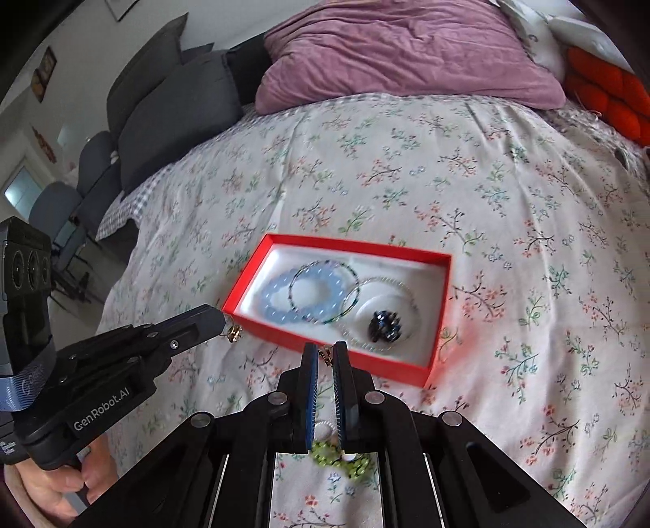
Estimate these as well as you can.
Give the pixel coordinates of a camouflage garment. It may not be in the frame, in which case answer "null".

null

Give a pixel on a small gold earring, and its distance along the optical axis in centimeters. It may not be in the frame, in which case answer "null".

(235, 333), 25.7 cm

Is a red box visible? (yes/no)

Yes.

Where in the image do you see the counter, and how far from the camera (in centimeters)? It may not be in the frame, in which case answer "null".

null

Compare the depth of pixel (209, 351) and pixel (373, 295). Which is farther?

Pixel (209, 351).

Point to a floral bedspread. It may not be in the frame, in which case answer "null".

(508, 183)

